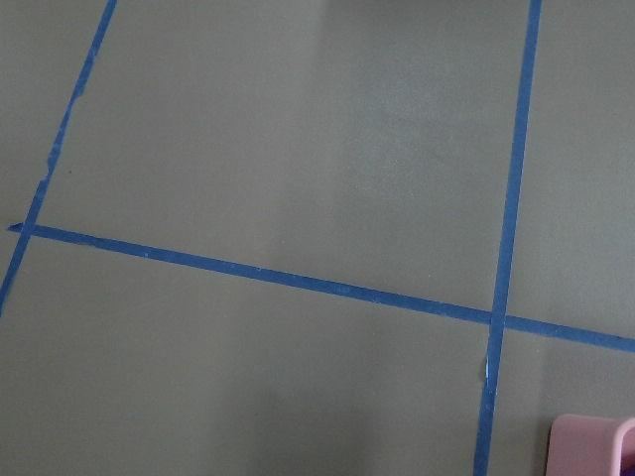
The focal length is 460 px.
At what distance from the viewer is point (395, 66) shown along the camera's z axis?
0.41m

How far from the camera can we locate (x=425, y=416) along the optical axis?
13.48 inches

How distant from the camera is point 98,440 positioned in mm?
355

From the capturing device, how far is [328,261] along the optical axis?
377 mm

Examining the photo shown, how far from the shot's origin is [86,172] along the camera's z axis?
413 mm

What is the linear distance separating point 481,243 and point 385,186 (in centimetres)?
9.1

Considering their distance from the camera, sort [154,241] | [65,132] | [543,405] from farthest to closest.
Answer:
[65,132]
[154,241]
[543,405]

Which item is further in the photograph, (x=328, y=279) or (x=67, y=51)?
(x=67, y=51)

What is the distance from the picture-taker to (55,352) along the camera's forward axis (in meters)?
0.38

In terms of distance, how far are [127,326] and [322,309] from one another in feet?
0.53

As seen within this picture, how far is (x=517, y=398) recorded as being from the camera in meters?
0.34

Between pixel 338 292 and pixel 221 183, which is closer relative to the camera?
pixel 338 292

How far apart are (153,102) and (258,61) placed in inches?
4.12

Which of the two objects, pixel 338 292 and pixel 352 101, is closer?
pixel 338 292

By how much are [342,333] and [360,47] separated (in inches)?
10.21

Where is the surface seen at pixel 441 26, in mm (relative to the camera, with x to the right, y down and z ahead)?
(112, -193, 421)

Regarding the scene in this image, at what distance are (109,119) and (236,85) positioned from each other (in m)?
0.12

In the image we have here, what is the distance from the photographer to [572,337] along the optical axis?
34.8 centimetres

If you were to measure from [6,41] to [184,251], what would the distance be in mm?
295

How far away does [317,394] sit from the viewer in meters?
0.35

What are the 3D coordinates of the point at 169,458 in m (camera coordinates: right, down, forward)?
(-0.114, 0.169, 0.349)

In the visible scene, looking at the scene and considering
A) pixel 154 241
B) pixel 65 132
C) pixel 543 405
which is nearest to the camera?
pixel 543 405

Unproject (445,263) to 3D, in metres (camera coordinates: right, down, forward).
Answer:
(0.102, 0.022, 0.369)
